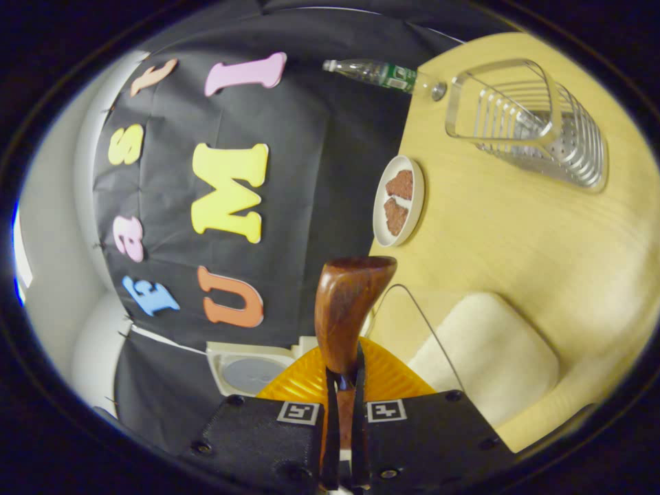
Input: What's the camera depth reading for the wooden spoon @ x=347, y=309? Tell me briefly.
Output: That's 7.6 centimetres.
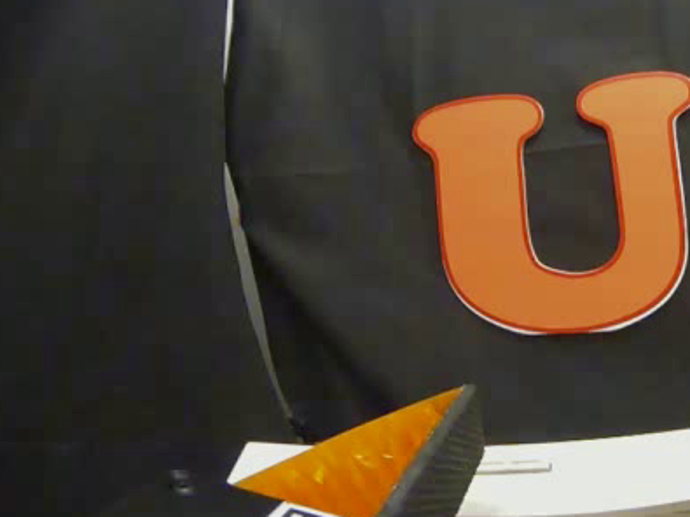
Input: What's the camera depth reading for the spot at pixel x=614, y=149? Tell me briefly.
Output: That's 53.3 centimetres.
